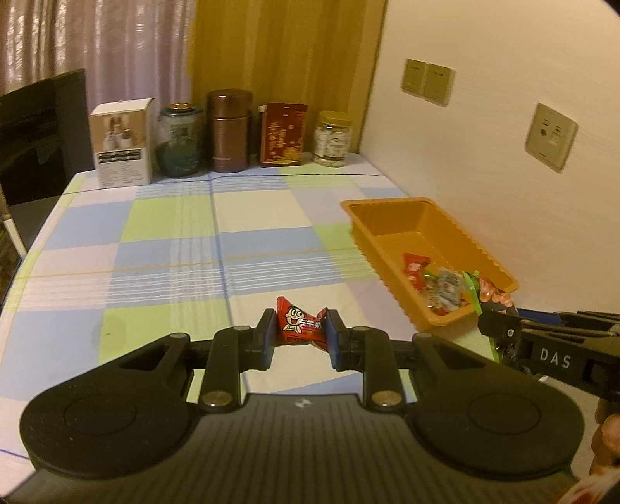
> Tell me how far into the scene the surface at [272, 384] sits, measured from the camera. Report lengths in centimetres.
28.7 cm
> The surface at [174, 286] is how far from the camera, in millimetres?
379 mm
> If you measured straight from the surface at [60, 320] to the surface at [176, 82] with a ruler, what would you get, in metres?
1.351 m
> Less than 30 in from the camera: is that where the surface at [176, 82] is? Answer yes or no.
no
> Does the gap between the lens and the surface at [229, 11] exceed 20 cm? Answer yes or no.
yes
